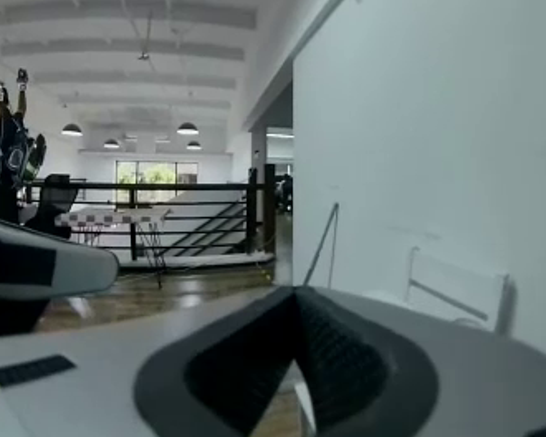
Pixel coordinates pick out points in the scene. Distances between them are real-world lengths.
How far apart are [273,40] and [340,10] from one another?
4.505 ft

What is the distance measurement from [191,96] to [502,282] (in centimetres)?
620.7

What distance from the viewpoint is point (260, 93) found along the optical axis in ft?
9.237

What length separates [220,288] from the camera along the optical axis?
2.622 metres

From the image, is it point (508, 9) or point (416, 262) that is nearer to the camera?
point (508, 9)

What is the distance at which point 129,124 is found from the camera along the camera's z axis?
545.3cm

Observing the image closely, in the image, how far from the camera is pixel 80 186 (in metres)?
2.402

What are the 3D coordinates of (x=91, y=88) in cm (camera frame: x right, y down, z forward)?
(-439.6, -280.6, 476.2)

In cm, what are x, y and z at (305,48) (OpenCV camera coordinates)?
(22.9, -127.5, 159.6)

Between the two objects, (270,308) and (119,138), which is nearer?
(270,308)

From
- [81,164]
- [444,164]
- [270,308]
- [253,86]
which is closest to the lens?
[270,308]

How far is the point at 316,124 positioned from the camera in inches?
58.51

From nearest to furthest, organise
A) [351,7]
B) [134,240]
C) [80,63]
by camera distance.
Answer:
[351,7]
[134,240]
[80,63]

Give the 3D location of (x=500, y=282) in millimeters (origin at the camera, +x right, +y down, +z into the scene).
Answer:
(527, 182, 468)

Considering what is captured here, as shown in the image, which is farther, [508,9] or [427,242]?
[427,242]

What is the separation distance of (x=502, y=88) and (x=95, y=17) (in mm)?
4485

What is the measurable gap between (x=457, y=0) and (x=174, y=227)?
353.4cm

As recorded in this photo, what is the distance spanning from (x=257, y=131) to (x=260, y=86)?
165.6cm

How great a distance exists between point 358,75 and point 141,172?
572.3 cm

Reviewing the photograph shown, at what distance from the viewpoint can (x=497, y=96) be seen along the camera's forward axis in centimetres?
42.6

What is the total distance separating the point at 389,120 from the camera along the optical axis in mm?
841

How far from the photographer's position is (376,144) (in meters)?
0.941

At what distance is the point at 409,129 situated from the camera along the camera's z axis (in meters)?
0.748
